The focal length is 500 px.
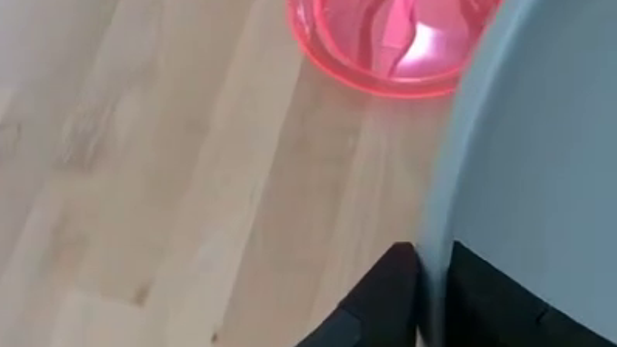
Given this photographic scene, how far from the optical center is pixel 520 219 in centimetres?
11.6

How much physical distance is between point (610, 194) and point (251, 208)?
0.671 feet

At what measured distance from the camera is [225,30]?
338mm

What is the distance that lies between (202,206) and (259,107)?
69 mm

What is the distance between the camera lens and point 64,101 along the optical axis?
1.136ft

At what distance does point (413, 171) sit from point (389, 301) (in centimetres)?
21.4

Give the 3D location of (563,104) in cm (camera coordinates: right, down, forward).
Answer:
(6.1, -1.7, 11.4)

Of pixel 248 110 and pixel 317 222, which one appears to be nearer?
pixel 317 222

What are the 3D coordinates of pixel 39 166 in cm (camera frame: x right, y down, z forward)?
(-16.5, -0.4, 33.5)

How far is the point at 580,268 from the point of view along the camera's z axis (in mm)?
126

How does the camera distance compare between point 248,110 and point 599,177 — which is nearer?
point 599,177

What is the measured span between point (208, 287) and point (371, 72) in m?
0.157

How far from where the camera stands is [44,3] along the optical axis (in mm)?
376

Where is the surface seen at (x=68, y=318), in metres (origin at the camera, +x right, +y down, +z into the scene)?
(-0.133, 0.082, 0.299)

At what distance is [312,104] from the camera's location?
0.308m

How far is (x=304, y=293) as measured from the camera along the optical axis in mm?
274

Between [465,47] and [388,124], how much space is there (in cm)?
6.8

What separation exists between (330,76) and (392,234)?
10.6cm

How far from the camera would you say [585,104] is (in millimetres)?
116

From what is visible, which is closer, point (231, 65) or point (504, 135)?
point (504, 135)

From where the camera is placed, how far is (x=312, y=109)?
1.008ft

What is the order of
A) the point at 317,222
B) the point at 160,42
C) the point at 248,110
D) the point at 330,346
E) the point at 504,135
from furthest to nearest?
1. the point at 160,42
2. the point at 248,110
3. the point at 317,222
4. the point at 504,135
5. the point at 330,346

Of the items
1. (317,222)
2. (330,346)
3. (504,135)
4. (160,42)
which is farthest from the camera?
(160,42)
